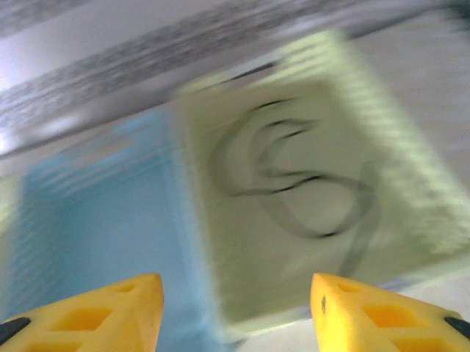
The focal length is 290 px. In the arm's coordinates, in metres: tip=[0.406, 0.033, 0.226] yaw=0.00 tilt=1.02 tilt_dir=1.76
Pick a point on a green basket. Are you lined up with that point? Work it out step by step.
Green basket: pixel (411, 221)
Where the gripper would land, going straight down: (290, 322)
Offset right in the image ≈ 0.119 m
Offset up in the image ≈ 0.093 m
Image right, in the arm's axes = (cos(yaw), sin(yaw)) = (cos(0.00), sin(0.00)) = (1.000, 0.000)
Image up, in the arm's axes = (-sin(yaw), cos(yaw)) = (0.000, 1.000)
Move = offset right * image right + offset up * image up = 0.119 * (1.000, 0.000) + 0.093 * (0.000, 1.000) = (0.119, 0.093) m
New position = tip + move = (0.406, 0.033) + (0.119, 0.093) = (0.525, 0.126) m
Distance to move = sqrt(0.119^2 + 0.093^2) = 0.151 m
Lined up (within 0.02 m)? 0.151 >= 0.02, so no
